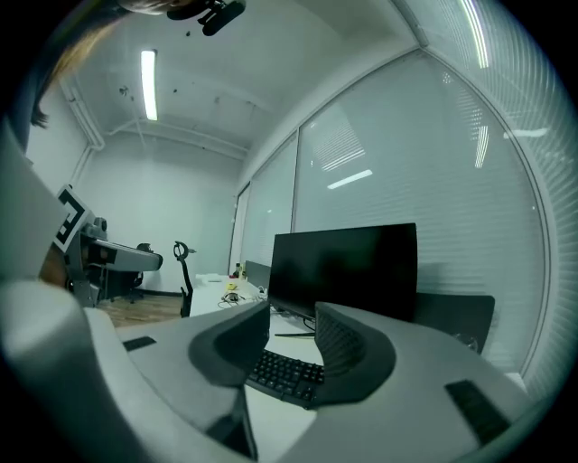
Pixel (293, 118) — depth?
I'd estimate 51.1 inches.
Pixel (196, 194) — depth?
I'd estimate 102.0 inches.
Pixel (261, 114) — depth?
I'd estimate 81.7 inches.
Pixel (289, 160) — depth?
I'd estimate 48.6 inches.
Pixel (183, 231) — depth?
I'd estimate 95.0 inches.
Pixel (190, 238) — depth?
I'd estimate 97.3 inches.
